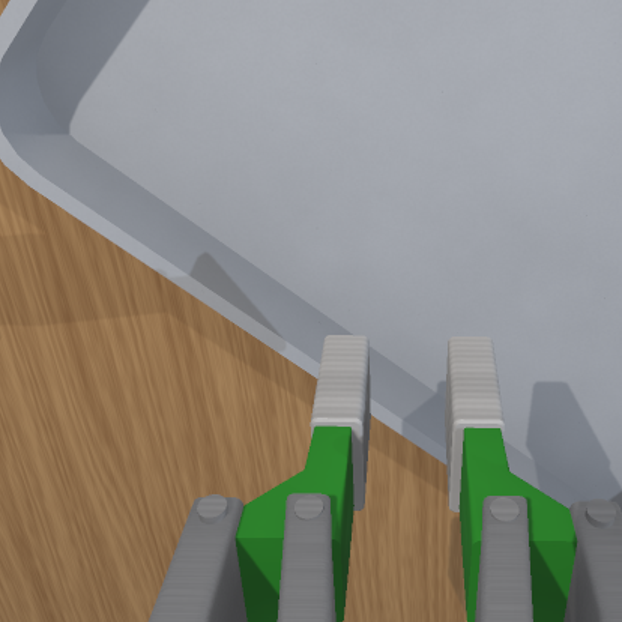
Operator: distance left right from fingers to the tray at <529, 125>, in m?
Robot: 0.031 meters right, more or less.
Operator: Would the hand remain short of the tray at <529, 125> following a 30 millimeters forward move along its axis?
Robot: Yes.
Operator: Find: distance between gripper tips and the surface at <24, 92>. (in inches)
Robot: 4.6 inches.
